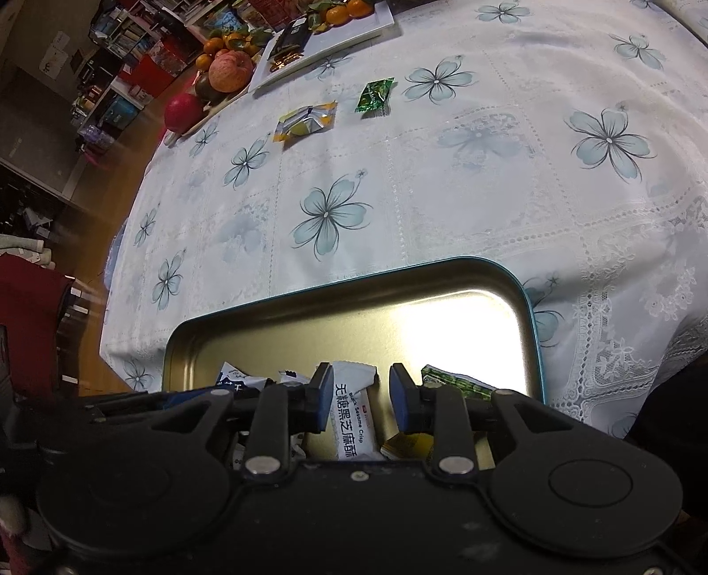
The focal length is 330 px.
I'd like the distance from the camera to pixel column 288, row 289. 27.8 cm
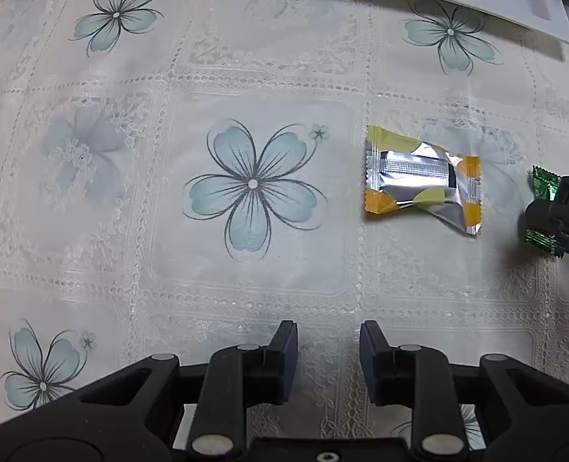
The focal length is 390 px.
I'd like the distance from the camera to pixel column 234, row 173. 22.4 cm
